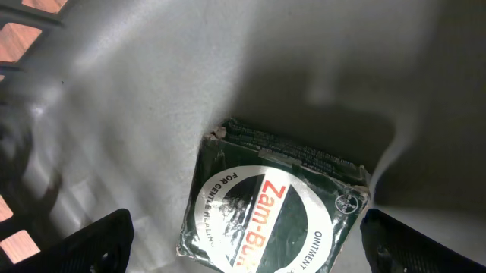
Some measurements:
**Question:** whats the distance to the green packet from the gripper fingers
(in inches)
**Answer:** 0.6 inches.

